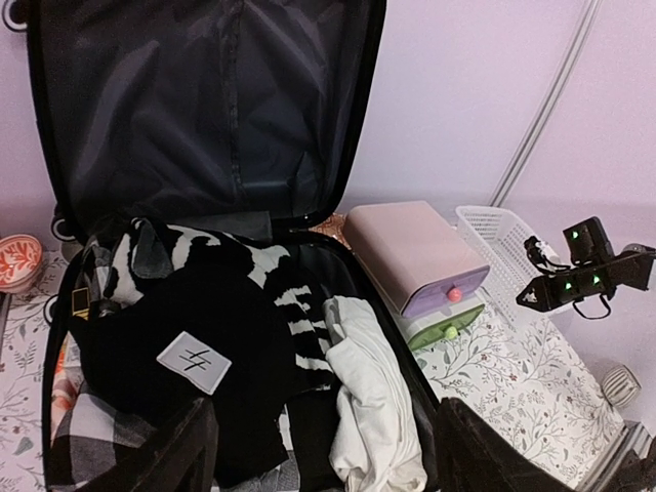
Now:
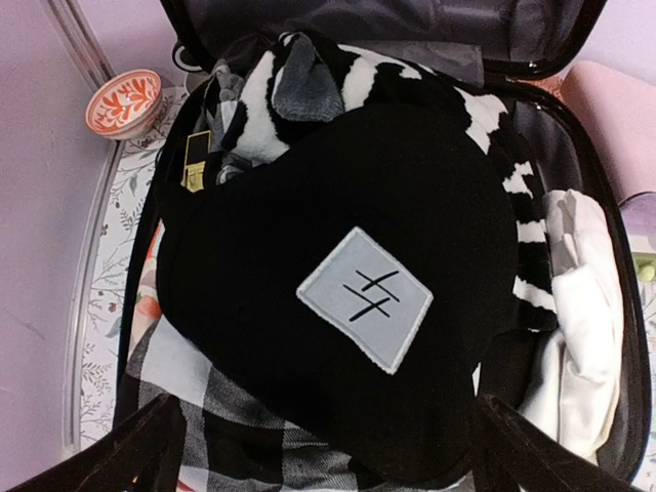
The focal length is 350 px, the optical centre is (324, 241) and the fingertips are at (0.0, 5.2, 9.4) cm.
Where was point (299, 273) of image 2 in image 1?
[156, 351]
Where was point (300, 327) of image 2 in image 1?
[160, 374]
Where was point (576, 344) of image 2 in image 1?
[353, 387]
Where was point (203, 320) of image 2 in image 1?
[111, 379]
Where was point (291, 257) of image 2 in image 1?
[151, 345]
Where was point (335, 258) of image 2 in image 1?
[174, 345]
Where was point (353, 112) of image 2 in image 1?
[178, 271]
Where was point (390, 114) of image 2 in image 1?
[199, 271]
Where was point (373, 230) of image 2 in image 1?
[193, 332]
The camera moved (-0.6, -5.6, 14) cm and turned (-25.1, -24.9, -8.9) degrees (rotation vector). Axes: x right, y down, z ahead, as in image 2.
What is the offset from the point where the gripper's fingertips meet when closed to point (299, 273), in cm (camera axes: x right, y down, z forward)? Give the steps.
Same point in image 1: (156, 351)
Lens distortion: too large to triangulate
Depth by eye ~ 13.5 cm
Right of the camera = (x - centre x) * depth / focal length = (299 - 324) * 13.5 / 350 = -1.0 cm
Down from the camera = (y - centre y) * depth / focal length = (273 - 241) * 13.5 / 350 = 1.2 cm
Offset = (right, down, depth) - fingertips = (-1.0, 1.2, 13.5) - (0.0, 5.2, 9.4) = (-1.0, -4.0, 4.1) cm
Is that point where the fingertips would close? no
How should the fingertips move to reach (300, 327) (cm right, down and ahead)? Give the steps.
Same point in image 1: (160, 374)
Lens distortion: too large to triangulate
Depth by eye ~ 12.4 cm
Right of the camera = (x - centre x) * depth / focal length = (300 - 324) * 12.4 / 350 = -0.9 cm
Down from the camera = (y - centre y) * depth / focal length = (327 - 241) * 12.4 / 350 = 3.0 cm
Offset = (right, down, depth) - fingertips = (-0.9, 3.0, 12.4) - (0.0, 5.2, 9.4) = (-0.9, -2.2, 3.0) cm
Is that point where the fingertips would close? no
